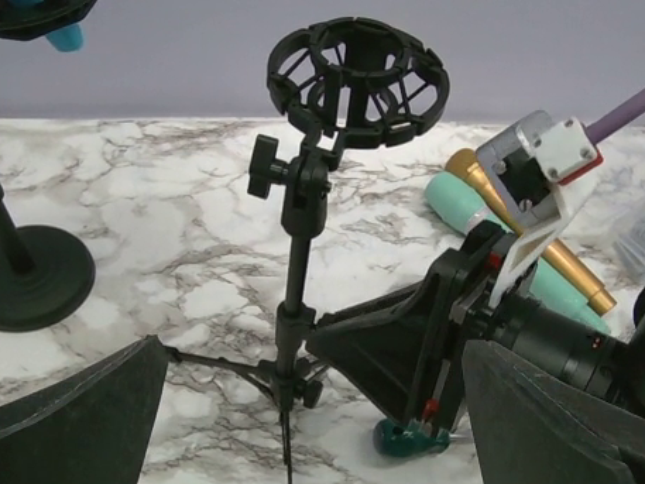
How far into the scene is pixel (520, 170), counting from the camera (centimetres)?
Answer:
22.4 centimetres.
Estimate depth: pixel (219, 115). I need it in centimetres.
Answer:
68.1 centimetres.
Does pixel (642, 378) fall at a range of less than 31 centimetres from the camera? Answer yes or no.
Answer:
Yes.
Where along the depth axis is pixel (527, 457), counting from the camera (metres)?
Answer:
0.100 metres.
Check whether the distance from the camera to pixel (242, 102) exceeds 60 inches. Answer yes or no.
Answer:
No.
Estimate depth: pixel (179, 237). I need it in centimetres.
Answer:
55.6 centimetres.
